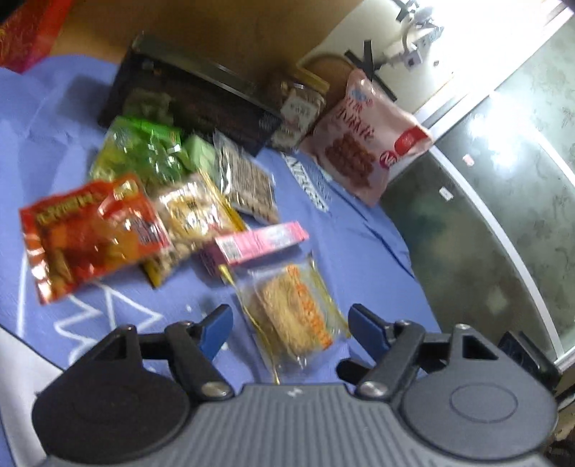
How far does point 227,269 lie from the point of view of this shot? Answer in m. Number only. 0.181
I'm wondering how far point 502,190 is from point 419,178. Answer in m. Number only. 0.238
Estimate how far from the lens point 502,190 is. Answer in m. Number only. 0.505
